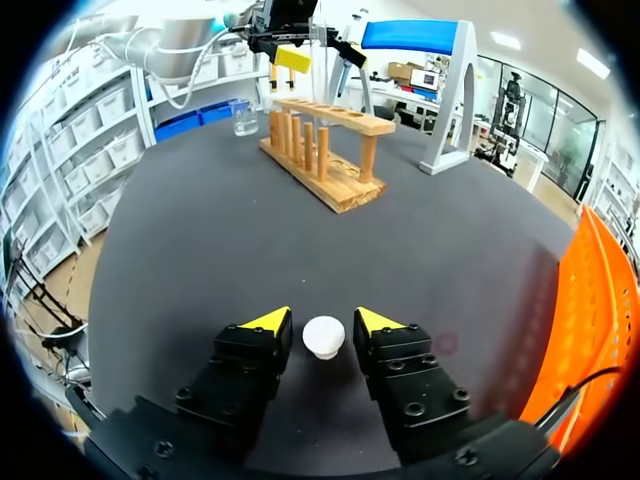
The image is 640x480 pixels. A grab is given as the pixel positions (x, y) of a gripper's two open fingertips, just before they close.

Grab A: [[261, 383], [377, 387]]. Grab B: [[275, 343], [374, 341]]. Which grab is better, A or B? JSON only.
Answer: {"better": "B", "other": "misses"}

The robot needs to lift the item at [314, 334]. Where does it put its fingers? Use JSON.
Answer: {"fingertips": [[288, 343], [360, 342]]}

